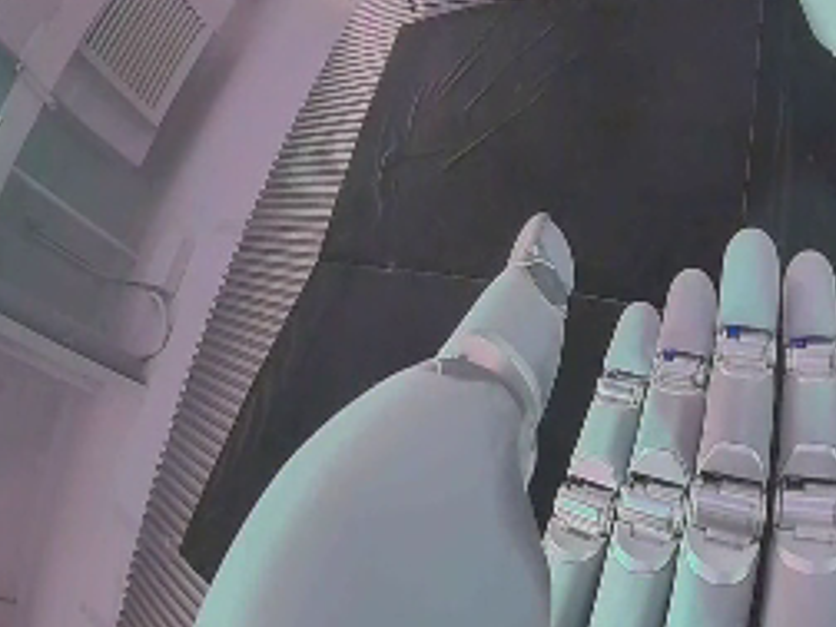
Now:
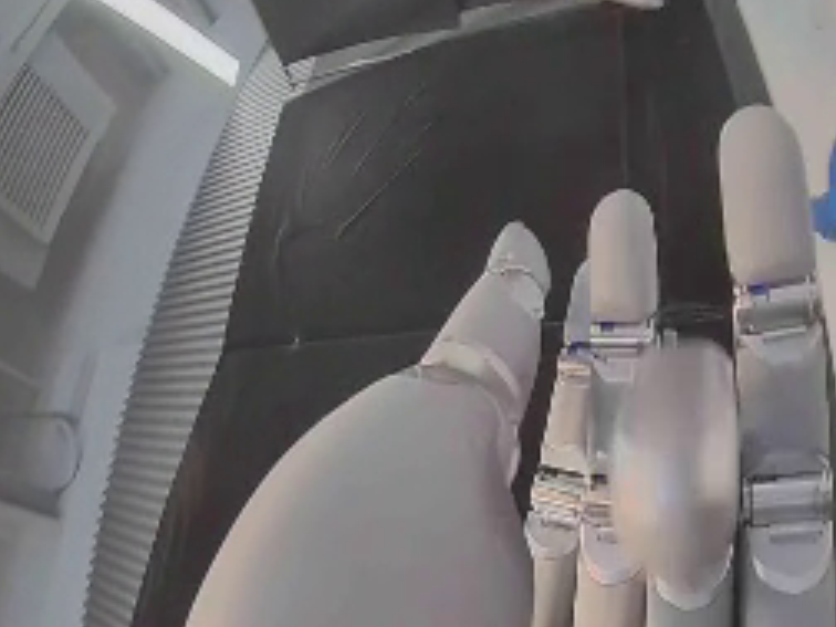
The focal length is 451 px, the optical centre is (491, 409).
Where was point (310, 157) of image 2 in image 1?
[425, 83]
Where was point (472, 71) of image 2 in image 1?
[601, 26]
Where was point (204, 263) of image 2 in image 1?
[307, 170]
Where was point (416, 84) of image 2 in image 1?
[541, 29]
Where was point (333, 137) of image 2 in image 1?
[450, 67]
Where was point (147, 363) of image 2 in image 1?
[242, 256]
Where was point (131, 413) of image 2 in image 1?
[220, 301]
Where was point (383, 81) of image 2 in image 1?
[507, 19]
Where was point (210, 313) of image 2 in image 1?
[309, 220]
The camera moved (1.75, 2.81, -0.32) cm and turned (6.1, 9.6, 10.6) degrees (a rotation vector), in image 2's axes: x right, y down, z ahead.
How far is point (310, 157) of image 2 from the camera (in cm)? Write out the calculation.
Match in image 1: (425, 83)
Lens distortion: too large to triangulate
Depth ≈ 115.6 cm
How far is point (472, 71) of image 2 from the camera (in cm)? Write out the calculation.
Match in image 1: (601, 26)
Lens distortion: too large to triangulate
Depth ≈ 105.5 cm
